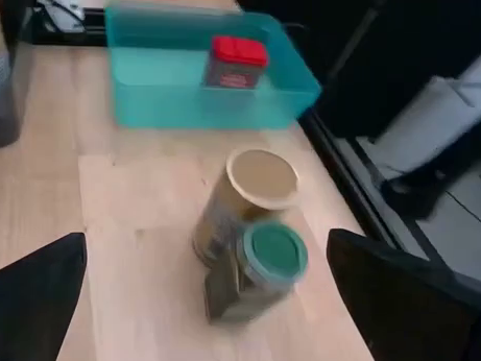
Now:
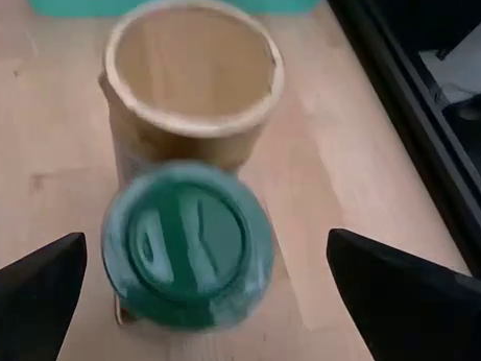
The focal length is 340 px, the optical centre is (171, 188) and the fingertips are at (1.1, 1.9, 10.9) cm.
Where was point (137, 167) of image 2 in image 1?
[232, 224]
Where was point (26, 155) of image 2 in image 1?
[129, 217]
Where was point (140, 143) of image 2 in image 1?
[242, 212]
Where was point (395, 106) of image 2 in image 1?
[343, 186]
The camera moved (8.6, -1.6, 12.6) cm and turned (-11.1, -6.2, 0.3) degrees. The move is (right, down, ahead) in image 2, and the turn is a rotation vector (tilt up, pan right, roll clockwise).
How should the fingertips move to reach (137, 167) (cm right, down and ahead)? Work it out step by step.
Match in image 1: (232, 224)
Lens distortion: small
Without the rotation = (232, 224) rotated by (11.1, 6.2, -0.3) degrees = (271, 158)
Shift in x = 271 - 137 = 134 px
Pixels from centre = 271 - 171 = 100 px
Depth = (focal length · move right - pixels from centre · move ahead) / shift = (340 · 8.6 - 100 · 12.6) / 134 = (2924 - 1260) / 134 = 1664 / 134 = 12.4 cm
Right of the camera = (x - centre x) · depth / focal length = (137 - 171) · 12.4 / 340 = -1.2 cm
Down from the camera = (y - centre y) · depth / focal length = (167 - 188) · 12.4 / 340 = -0.8 cm
Offset = (right, down, depth) - fingertips = (-1.2, -0.8, 12.4) - (1.1, 1.9, 10.9) = (-2.3, -2.7, 1.5) cm
Between the fingers? no
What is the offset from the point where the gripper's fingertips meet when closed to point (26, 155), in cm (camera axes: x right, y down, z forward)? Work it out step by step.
Match in image 1: (129, 217)
Lens distortion: small
Without the rotation = (129, 217) rotated by (11.1, 6.2, -0.3) degrees = (166, 151)
Shift in x = 166 - 26 = 140 px
Pixels from centre = 166 - 171 = -5 px
Depth = (focal length · move right - pixels from centre · move ahead) / shift = (340 · 8.6 - (-5) · 12.6) / 140 = (2924 - (-63)) / 140 = 2987 / 140 = 21.3 cm
Right of the camera = (x - centre x) · depth / focal length = (26 - 171) · 21.3 / 340 = -9.1 cm
Down from the camera = (y - centre y) · depth / focal length = (155 - 188) · 21.3 / 340 = -2.1 cm
Offset = (right, down, depth) - fingertips = (-9.1, -2.1, 21.3) - (1.1, 1.9, 10.9) = (-10.2, -4.0, 10.4) cm
Between the fingers? no
